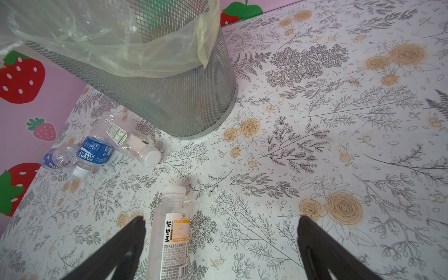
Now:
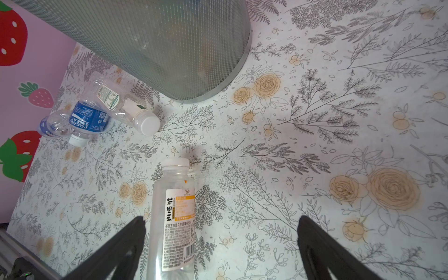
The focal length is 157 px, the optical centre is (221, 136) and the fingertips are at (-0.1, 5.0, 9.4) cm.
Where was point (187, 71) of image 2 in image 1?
[187, 116]
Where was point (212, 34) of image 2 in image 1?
[207, 91]
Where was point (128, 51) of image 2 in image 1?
[143, 102]
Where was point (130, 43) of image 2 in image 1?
[147, 98]
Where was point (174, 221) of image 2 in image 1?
[172, 242]
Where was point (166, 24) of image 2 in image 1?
[175, 86]
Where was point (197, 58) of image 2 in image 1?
[195, 108]
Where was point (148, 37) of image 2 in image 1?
[162, 94]
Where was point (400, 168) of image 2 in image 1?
[347, 191]
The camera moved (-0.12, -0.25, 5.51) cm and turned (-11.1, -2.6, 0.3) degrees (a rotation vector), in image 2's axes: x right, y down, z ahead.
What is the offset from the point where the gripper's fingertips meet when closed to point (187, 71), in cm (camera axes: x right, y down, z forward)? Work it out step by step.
Same point in image 1: (187, 116)
Lens distortion: small, but non-square pixels can throw off triangulation
Depth ≈ 21.8 cm
Right of the camera ≈ -4.7 cm
Down from the camera ≈ -8.4 cm
Offset = (right, down, depth) − fingertips = (-4.7, -8.4, 21.8) − (-0.1, 5.0, 9.4) = (-4.6, -13.4, 12.4) cm
Between the fingers? no
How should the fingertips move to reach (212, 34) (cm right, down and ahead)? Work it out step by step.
Same point in image 1: (207, 91)
Lens distortion: small, but non-square pixels can throw off triangulation
Depth ≈ 19.0 cm
Right of the camera ≈ -1.1 cm
Down from the camera ≈ -11.5 cm
Offset = (right, down, depth) − fingertips = (-1.1, -11.5, 19.0) − (-0.1, 5.0, 9.4) = (-1.0, -16.5, 9.6) cm
Between the fingers? no
